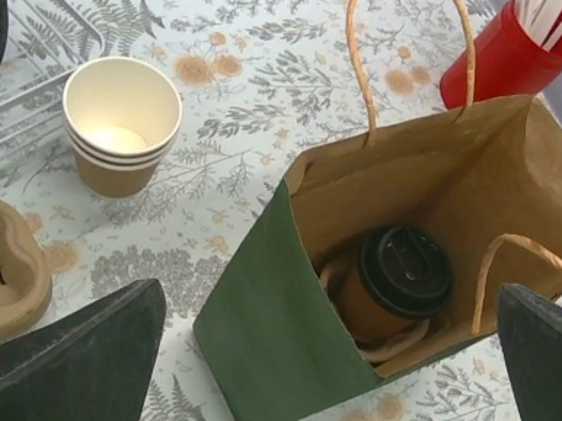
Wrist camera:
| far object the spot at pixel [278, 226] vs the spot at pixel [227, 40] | spot at pixel [227, 40] |
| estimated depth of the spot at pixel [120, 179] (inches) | 19 |
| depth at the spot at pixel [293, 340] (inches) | 13 |
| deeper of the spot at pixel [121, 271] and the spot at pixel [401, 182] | spot at pixel [121, 271] |
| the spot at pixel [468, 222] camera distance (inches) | 18 |
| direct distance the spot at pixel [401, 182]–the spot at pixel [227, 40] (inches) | 13 |
